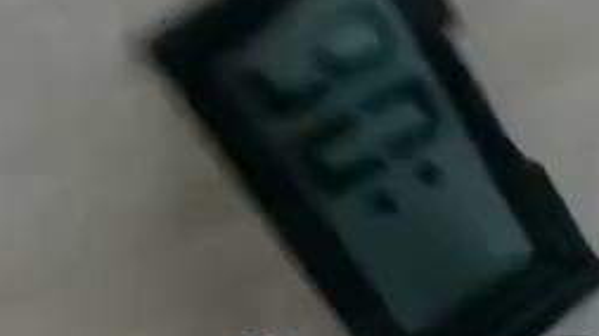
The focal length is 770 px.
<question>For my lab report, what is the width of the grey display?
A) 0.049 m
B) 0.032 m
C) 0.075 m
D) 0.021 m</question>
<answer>D</answer>
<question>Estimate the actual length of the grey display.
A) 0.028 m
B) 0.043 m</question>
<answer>B</answer>
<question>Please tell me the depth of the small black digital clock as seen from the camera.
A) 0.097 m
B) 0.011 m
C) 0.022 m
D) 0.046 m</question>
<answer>A</answer>
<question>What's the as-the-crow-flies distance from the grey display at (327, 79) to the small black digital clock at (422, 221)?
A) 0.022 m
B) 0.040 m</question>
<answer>A</answer>
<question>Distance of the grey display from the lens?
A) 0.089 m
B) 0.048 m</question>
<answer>A</answer>
